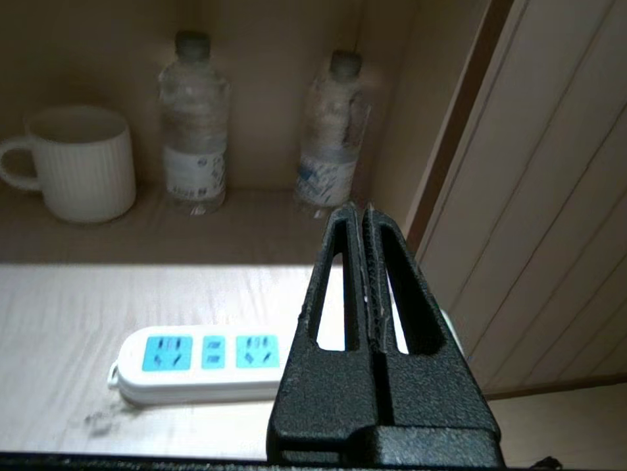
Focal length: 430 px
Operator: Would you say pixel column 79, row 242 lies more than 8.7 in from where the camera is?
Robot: yes
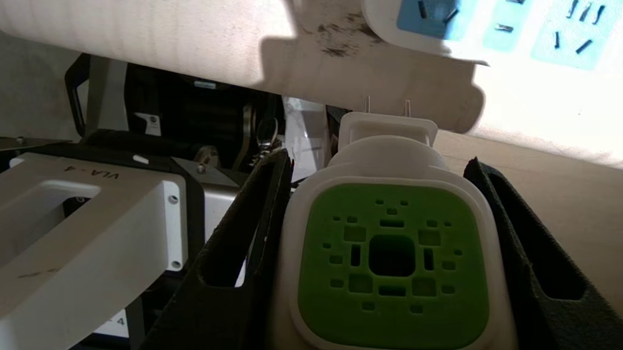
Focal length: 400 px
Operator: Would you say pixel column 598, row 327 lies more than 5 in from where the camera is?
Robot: no
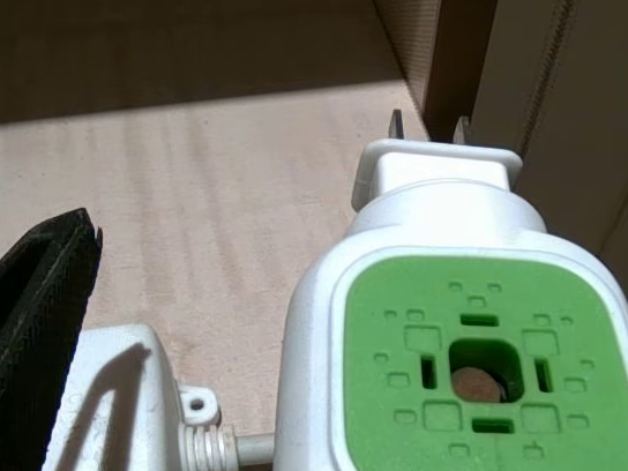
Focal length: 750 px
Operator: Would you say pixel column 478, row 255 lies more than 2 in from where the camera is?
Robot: yes
